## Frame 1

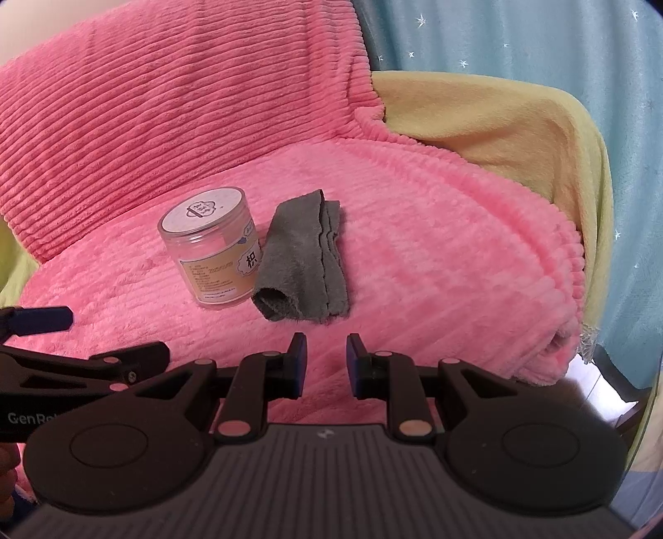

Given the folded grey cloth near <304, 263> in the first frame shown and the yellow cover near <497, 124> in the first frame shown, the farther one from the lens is the yellow cover.
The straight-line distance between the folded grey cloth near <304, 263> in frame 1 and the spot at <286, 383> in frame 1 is 16.7cm.
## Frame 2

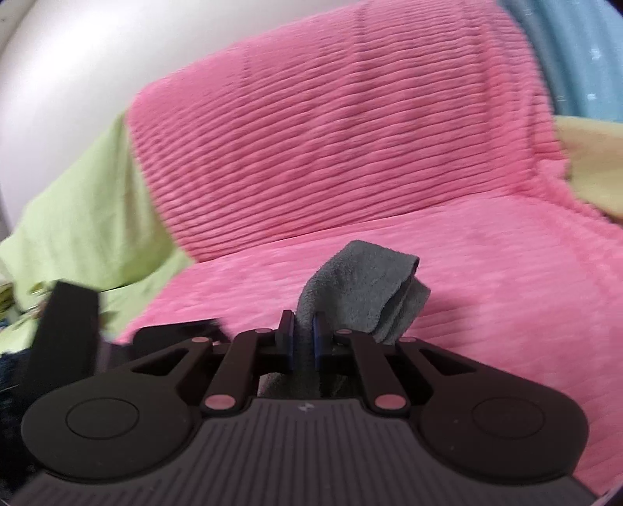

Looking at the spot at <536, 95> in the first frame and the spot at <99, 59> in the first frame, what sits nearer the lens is the spot at <536, 95> in the first frame.
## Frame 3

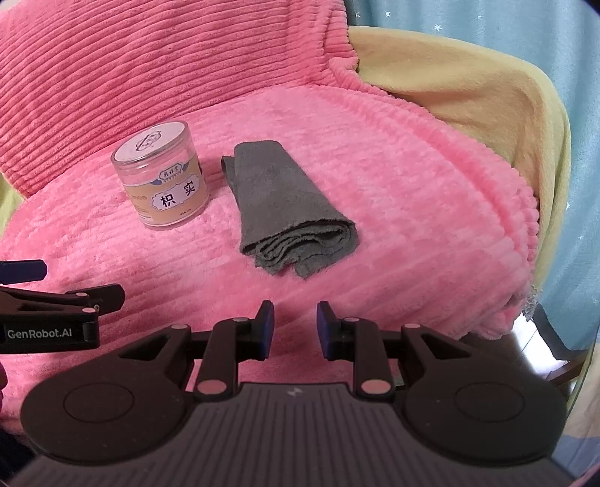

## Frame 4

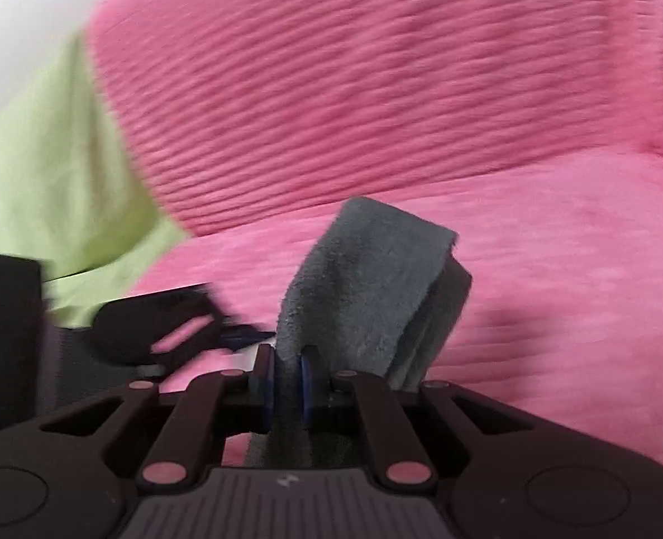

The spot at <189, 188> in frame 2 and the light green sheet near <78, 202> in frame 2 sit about 49.4cm from each other.
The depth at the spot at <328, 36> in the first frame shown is 50.0cm.
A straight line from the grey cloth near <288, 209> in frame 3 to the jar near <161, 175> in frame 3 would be 11.9cm long.
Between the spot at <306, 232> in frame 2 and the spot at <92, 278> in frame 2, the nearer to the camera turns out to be the spot at <306, 232> in frame 2.
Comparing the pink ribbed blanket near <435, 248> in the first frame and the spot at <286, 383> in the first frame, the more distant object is the pink ribbed blanket near <435, 248> in the first frame.
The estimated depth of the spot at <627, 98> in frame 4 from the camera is 38.2cm.
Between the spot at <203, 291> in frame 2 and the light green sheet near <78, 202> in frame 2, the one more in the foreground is the spot at <203, 291> in frame 2.
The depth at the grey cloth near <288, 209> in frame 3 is 21.2cm.
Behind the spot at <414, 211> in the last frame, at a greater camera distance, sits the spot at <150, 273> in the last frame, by 11.3cm.
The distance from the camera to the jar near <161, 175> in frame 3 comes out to 22.6cm.
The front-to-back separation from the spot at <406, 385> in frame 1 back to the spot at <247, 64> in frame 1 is 39.8cm.
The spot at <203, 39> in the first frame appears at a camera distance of 41.5cm.
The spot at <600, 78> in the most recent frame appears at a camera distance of 39.0cm.
